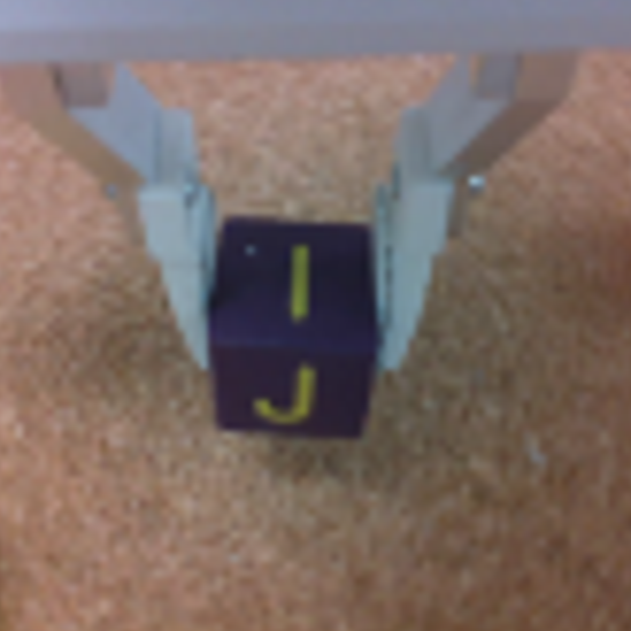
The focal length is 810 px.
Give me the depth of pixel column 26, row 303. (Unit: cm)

Roughly 24.6 centimeters from the viewpoint.

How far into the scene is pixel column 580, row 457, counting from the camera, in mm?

Maybe 227 millimeters.

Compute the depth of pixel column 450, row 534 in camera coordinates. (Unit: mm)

About 213 millimeters.

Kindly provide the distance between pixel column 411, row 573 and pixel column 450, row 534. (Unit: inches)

About 0.6 inches.

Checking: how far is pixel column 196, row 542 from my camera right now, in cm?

Roughly 20.9 centimeters from the viewpoint.

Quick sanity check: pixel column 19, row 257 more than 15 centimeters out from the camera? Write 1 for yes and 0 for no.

1

